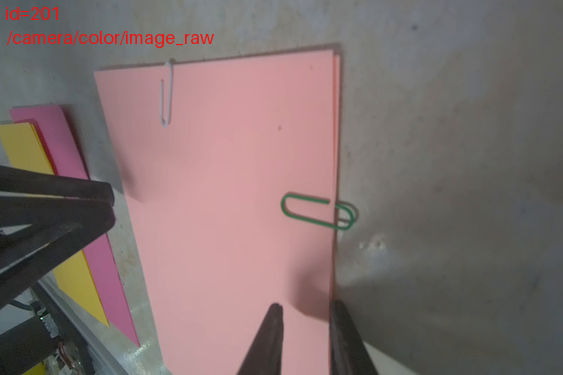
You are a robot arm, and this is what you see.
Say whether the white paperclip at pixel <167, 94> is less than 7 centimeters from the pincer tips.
No

